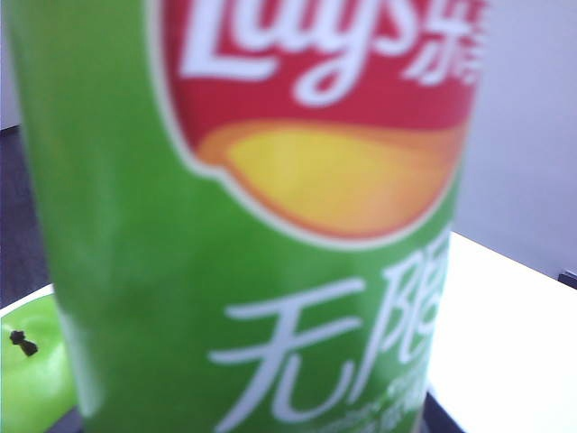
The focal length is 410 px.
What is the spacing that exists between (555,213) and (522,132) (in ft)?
0.422

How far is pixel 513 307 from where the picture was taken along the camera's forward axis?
23.4cm

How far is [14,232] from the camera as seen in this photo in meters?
1.521

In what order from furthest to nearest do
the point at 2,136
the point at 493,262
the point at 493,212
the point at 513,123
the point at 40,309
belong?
the point at 2,136, the point at 493,212, the point at 513,123, the point at 493,262, the point at 40,309

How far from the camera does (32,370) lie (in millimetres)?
149

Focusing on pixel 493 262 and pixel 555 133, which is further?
pixel 555 133

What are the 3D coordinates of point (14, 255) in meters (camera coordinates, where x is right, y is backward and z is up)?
(-0.941, -1.389, -0.137)

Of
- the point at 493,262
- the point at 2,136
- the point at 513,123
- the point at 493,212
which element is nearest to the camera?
the point at 493,262

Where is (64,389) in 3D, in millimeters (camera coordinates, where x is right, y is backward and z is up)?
(-82, -147, -62)

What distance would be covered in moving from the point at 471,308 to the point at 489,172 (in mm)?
470

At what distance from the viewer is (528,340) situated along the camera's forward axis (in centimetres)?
21.4

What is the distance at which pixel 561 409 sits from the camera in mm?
181

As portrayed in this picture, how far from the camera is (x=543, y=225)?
617mm

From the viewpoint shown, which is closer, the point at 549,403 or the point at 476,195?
the point at 549,403

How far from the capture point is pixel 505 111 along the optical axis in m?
0.581

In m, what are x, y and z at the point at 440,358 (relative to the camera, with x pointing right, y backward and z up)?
(0.075, -0.212, -0.074)

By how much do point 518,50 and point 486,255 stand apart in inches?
15.24

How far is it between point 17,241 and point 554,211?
1622mm

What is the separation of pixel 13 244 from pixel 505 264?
1640mm

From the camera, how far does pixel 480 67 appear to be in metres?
0.576

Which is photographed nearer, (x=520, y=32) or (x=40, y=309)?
(x=40, y=309)

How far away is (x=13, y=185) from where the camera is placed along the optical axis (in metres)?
1.876

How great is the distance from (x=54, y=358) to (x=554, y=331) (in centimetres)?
23.6
